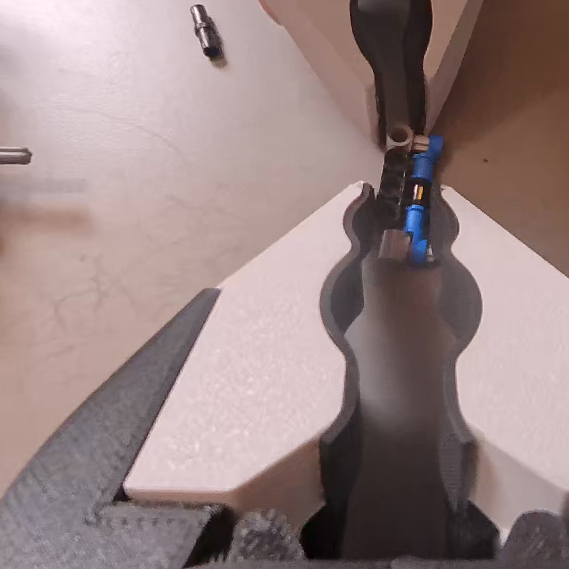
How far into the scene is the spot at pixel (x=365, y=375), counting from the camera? 0.144 m
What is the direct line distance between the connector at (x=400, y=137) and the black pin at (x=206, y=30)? 0.068 m
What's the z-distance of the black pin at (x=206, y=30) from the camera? 0.166 m
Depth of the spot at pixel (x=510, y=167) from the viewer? 0.146 m
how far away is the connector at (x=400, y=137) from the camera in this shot 0.150 m
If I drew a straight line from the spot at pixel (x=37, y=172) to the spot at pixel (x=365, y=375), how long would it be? 0.110 m
